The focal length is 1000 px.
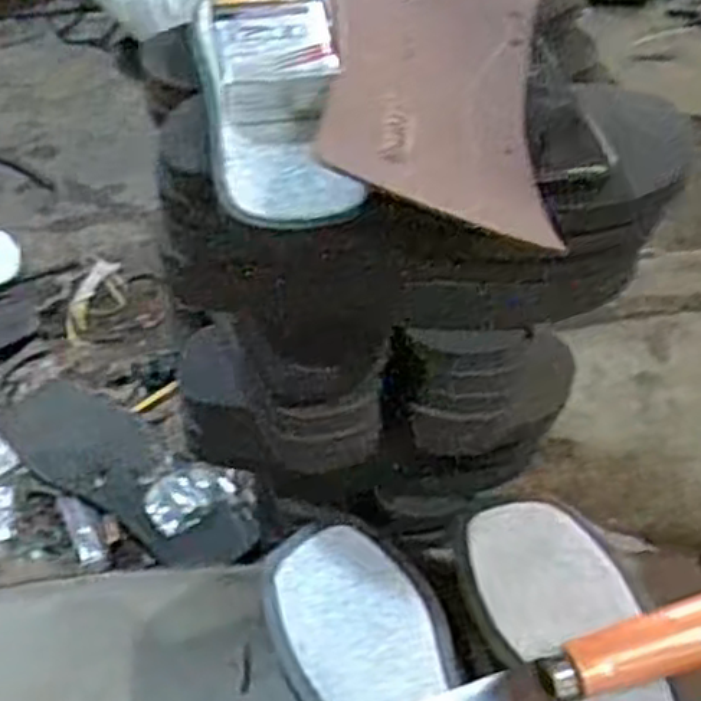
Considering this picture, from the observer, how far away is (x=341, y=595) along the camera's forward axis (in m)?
0.556

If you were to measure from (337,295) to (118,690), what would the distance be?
33.2 centimetres

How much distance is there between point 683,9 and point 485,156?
3.296ft

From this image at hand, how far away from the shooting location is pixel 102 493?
802mm

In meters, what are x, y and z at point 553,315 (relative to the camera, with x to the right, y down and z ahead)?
(0.109, -0.019, 0.543)

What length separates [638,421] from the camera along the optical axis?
2.762 feet

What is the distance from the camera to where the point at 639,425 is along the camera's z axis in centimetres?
84.0

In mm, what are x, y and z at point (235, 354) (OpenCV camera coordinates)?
(-67, 3, 581)

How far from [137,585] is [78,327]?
339 millimetres

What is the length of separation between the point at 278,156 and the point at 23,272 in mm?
680

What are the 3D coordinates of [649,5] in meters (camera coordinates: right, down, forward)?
(0.400, -0.462, 1.349)

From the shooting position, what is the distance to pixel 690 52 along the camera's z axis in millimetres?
1282

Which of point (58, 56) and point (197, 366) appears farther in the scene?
point (58, 56)

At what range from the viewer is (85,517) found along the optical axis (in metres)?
0.789

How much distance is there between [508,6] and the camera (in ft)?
1.810

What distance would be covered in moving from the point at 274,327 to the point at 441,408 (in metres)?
0.105

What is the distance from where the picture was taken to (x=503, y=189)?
44.4cm

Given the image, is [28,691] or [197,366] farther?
[28,691]

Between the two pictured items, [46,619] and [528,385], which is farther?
[46,619]

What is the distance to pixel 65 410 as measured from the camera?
88.0cm

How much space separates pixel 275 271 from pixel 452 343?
0.107m

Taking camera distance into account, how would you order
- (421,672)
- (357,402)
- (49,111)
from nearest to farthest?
1. (421,672)
2. (357,402)
3. (49,111)

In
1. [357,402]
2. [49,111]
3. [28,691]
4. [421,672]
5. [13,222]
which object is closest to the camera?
[421,672]
